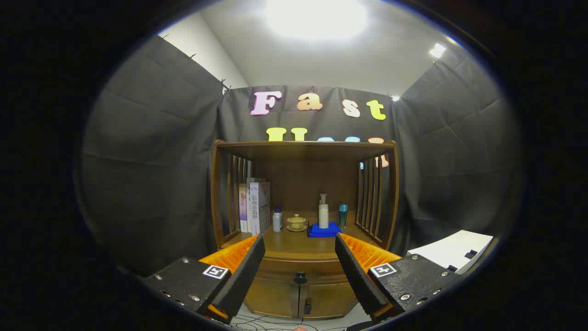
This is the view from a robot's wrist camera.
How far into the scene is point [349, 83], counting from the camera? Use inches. 80.5
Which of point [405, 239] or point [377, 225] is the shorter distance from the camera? point [377, 225]
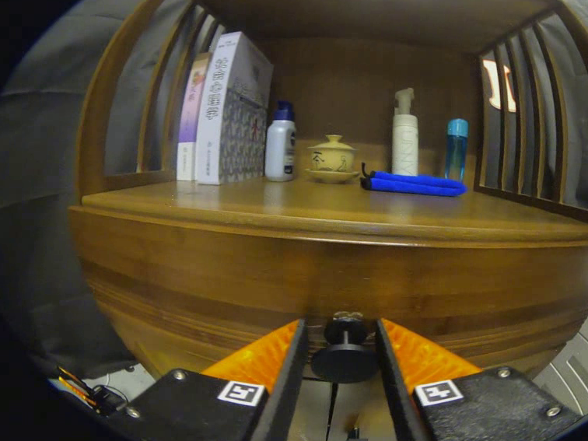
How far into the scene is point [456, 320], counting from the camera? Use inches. 5.5
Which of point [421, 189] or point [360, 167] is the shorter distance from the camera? point [421, 189]
